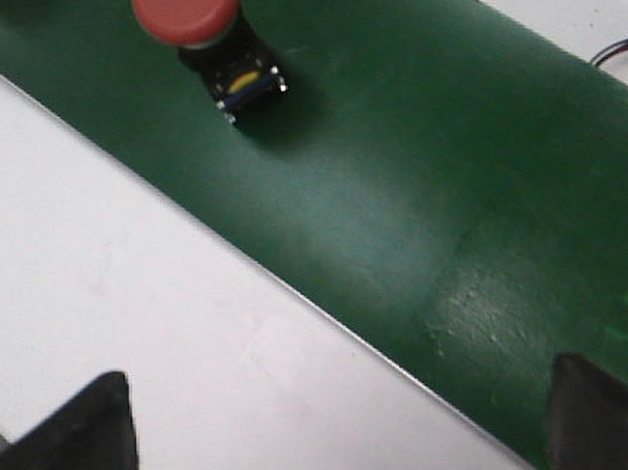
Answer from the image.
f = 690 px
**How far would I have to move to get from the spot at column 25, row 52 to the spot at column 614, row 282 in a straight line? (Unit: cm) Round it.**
About 28 cm

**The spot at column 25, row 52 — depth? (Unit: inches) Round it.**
About 13 in

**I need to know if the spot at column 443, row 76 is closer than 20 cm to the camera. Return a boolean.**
False

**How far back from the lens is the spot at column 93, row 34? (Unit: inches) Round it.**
About 13 in

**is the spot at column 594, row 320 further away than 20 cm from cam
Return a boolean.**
True

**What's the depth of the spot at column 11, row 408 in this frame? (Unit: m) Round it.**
About 0.36 m

